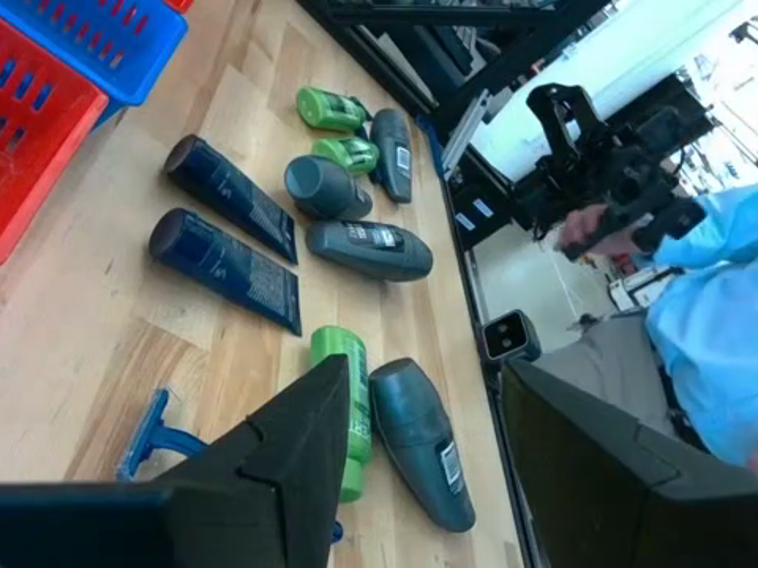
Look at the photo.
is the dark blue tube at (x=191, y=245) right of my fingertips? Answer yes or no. No.
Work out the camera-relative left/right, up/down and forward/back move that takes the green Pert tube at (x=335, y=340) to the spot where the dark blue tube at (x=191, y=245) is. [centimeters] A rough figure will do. 6 centimetres left, then 5 centimetres up, then 5 centimetres back.
